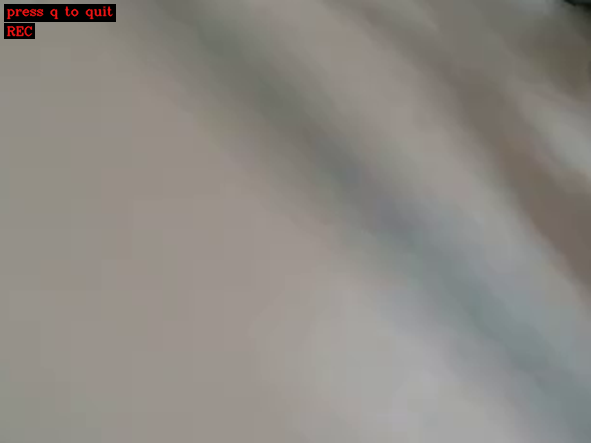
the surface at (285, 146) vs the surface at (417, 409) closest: The surface at (417, 409).
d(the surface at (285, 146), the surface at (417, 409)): 25.4cm.
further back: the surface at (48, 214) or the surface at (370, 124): The surface at (370, 124).
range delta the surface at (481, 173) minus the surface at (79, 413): 36.1cm.
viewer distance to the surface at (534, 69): 100.9cm.
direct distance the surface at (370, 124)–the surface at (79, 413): 41.9cm.
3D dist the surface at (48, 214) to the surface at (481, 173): 46.8cm.
